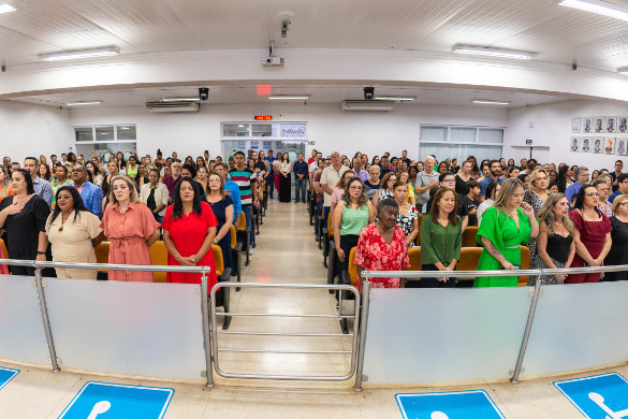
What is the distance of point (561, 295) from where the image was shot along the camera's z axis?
3.00 m

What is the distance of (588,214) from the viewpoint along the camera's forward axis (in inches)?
154

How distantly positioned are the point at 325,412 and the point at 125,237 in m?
2.27

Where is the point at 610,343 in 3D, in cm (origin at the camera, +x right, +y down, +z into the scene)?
(250, 114, 332)

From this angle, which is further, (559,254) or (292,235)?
(292,235)

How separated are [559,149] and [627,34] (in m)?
8.16

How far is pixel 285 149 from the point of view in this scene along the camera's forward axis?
13.8 meters

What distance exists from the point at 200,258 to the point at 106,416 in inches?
54.5

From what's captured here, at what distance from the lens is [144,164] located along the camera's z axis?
6.98 metres

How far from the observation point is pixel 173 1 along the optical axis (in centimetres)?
382

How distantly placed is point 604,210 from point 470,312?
3.03 m

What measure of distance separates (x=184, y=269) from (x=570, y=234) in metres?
3.67

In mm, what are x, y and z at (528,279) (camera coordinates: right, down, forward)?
(1942, 643, 3466)

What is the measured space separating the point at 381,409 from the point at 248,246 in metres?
3.23

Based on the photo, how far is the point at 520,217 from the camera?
3586mm

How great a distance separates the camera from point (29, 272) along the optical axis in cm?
318

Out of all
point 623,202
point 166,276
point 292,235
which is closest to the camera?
point 166,276

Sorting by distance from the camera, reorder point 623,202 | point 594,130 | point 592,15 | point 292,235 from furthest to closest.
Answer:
1. point 594,130
2. point 292,235
3. point 592,15
4. point 623,202

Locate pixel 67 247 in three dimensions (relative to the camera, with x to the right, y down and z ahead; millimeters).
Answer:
(-2281, 348, 2938)

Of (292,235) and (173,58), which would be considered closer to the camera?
(173,58)

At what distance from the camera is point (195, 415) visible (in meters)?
2.48

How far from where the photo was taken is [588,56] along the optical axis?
22.0 feet

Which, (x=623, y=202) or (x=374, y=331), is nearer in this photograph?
(x=374, y=331)
